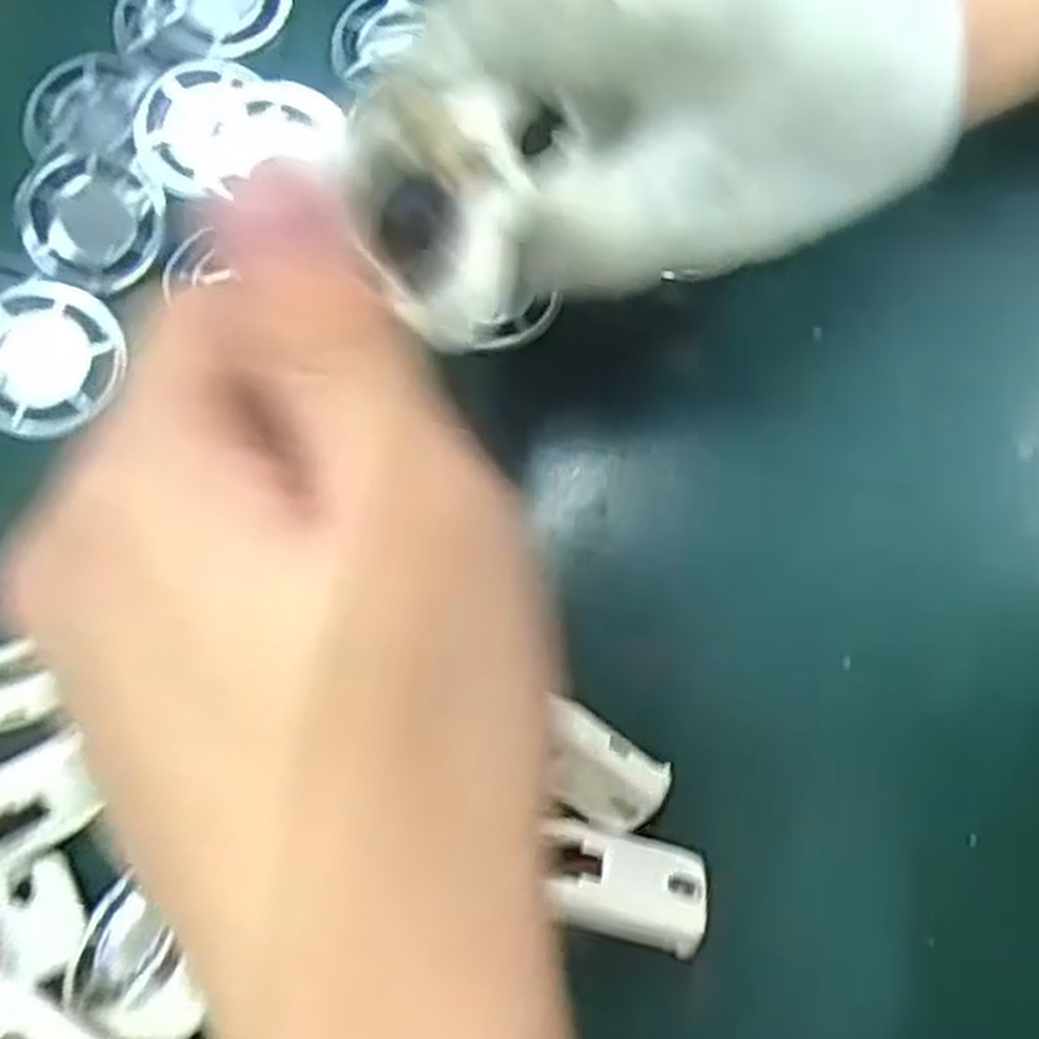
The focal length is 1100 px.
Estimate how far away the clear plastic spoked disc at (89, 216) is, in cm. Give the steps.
Opposite edges: (14, 224), (165, 224)
True span ≈ 4.2 cm
Span in pixels = 165 - 14 = 151 px
Distance from the camera = focal length · true span / span in pixels = 1100 · 4.2 / 151 = 30.6 cm
